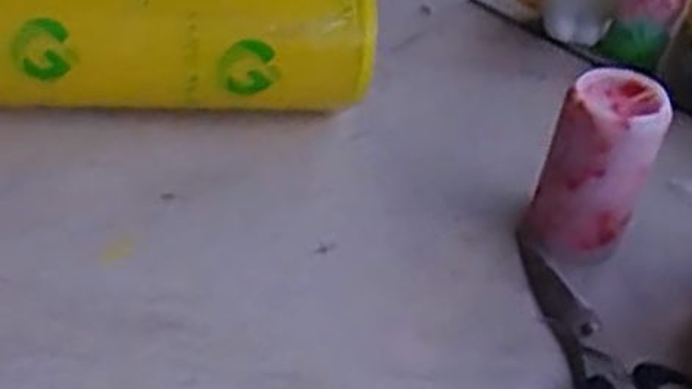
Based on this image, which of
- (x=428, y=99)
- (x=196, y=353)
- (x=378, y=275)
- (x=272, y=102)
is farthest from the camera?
(x=428, y=99)

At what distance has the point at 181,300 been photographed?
49.6cm

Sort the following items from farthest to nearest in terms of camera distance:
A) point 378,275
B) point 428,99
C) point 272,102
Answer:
point 428,99
point 272,102
point 378,275

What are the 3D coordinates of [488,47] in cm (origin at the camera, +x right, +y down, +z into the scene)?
(10.1, -10.5, 72.8)

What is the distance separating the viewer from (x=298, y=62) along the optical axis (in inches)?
22.75

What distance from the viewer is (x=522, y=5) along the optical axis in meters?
0.75

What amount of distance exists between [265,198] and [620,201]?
0.19 m

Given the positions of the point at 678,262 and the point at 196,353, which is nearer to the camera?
the point at 196,353

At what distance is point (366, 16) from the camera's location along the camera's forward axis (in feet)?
1.93

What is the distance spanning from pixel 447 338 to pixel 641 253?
137mm

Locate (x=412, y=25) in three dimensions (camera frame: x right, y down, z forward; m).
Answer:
(0.047, -0.122, 0.730)

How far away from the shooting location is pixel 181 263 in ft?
1.69

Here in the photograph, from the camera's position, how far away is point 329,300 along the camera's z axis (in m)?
0.51

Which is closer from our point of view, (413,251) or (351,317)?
(351,317)

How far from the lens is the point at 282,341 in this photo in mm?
486

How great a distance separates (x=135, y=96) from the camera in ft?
1.93

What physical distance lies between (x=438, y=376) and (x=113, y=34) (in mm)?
262

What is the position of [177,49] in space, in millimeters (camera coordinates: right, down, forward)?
(-98, -85, 568)

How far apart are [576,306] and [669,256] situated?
0.273 feet

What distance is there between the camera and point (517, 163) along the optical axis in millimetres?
631

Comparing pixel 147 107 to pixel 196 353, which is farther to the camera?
pixel 147 107

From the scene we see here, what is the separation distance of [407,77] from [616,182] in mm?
203

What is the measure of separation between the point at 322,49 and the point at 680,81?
25.8 centimetres
